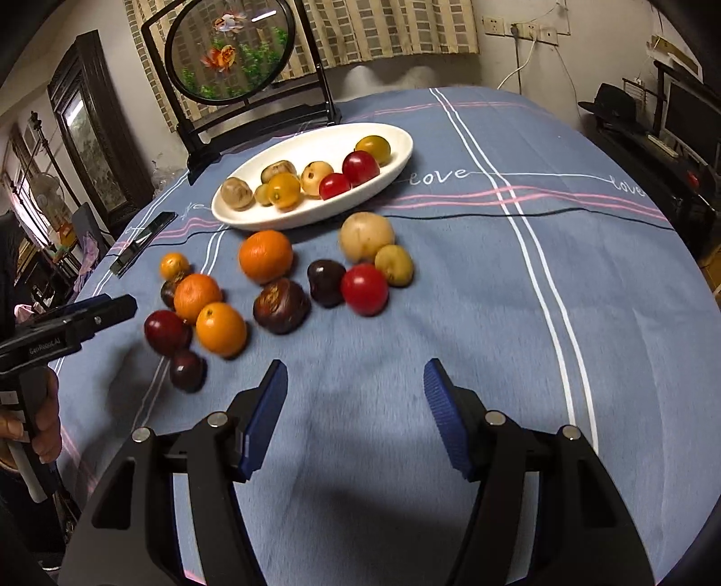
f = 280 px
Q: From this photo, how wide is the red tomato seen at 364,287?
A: roughly 0.033 m
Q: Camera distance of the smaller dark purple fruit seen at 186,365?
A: roughly 0.166 m
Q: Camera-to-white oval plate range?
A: roughly 0.374 m
